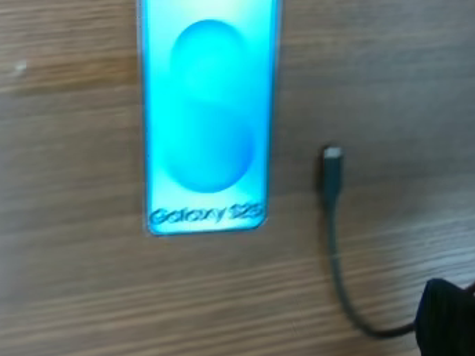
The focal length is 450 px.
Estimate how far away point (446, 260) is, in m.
0.312
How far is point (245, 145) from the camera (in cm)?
25.0
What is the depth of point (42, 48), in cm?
22.5
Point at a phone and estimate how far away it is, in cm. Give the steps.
Position in the image: (207, 4)
Edges: (144, 100), (271, 100)
Size in the image = 271 − 144 = 127 px
Physical size ≈ 6.9 cm
Depth = focal length × physical size ÷ size in the image = 450 × 6.9 ÷ 127 = 24.4 cm
